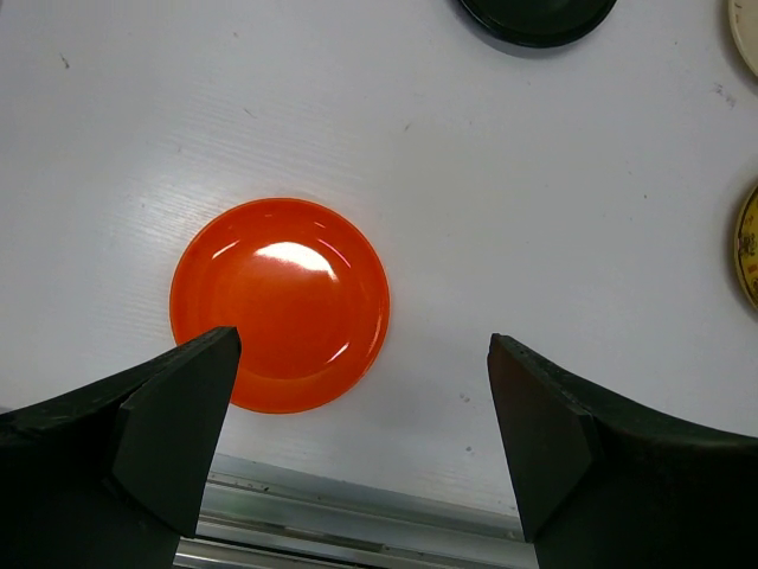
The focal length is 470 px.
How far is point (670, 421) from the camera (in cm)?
7.9
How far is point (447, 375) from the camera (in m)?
0.357
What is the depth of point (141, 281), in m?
0.324
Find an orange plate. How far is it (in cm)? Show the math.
Pixel: (280, 269)
Endpoints: (211, 223), (355, 382)
Span in the image = sqrt((355 - 211)^2 + (382 - 223)^2) = 215 px
Actual span: about 15.0 cm
Distance from the camera = focal length * actual span / span in the image = 470 * 15.0 / 215 = 32.8 cm
